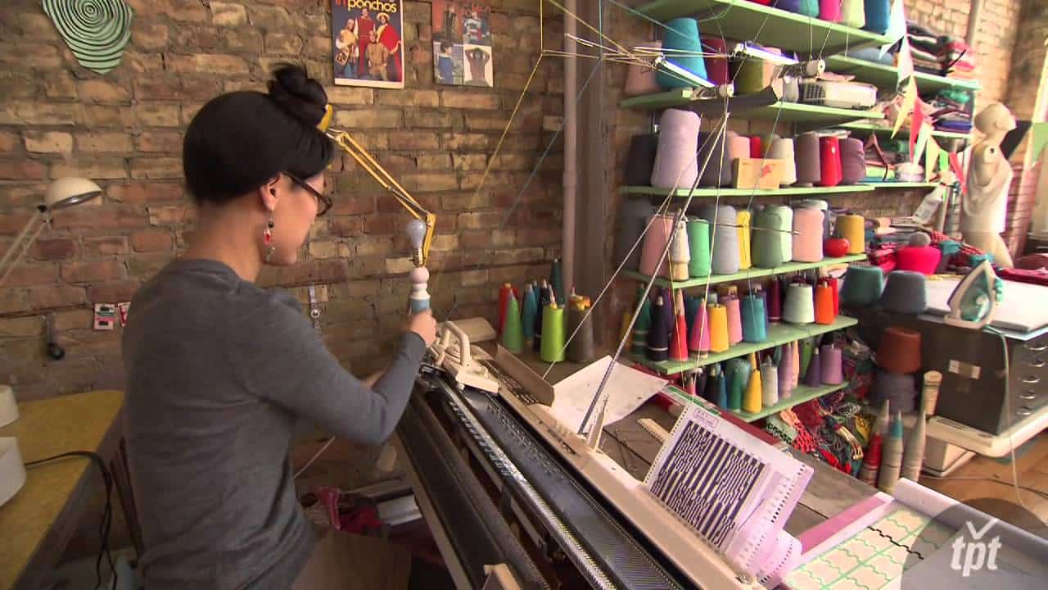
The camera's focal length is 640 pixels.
depth offset the yarn cone located at x=915, y=449 relative to the surface at x=404, y=18 - 53 centimeters
the teal yarn cone located at x=684, y=44 distance from viewpoint - 157 centimeters
the white mannequin bust located at x=988, y=185 distance from lens - 251 centimeters
d(the yarn cone located at x=915, y=449, the teal yarn cone located at x=684, y=44) - 150 centimeters
